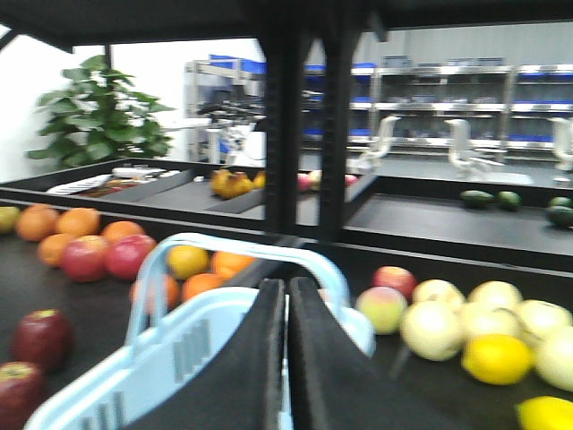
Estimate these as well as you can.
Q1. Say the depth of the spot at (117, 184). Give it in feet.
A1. Approximately 5.4 feet.

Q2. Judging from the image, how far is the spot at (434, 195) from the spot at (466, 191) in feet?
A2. Approximately 0.3 feet.

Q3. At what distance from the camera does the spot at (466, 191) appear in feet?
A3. Approximately 5.1 feet.

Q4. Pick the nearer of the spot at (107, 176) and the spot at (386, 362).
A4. The spot at (386, 362).

